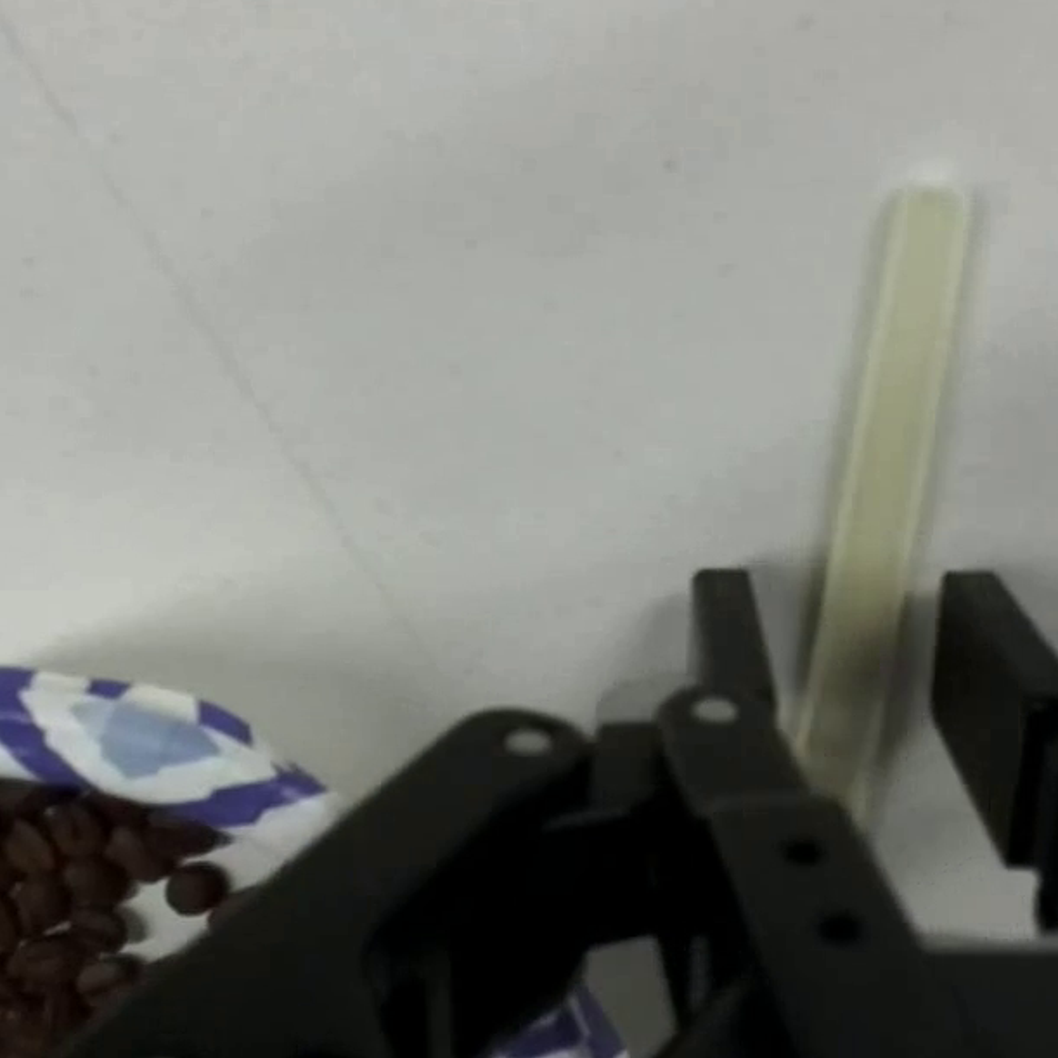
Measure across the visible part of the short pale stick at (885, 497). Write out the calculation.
Real size: about 1.4 cm
Edge pixels: (830, 488), (931, 506)
Apparent size = sqrt((931 - 830)^2 + (506 - 488)^2) = 103 px
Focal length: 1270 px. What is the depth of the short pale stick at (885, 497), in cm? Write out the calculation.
Distance from the camera = focal length * real size / apparent size = 1270 * 1.4 / 103 = 17.3 cm
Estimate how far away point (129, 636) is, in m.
0.18
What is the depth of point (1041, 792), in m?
0.13
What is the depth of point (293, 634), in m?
0.18
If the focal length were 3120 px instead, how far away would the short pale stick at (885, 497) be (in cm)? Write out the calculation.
Distance from the camera = focal length * real size / apparent size = 3120 * 1.4 / 103 = 42.4 cm
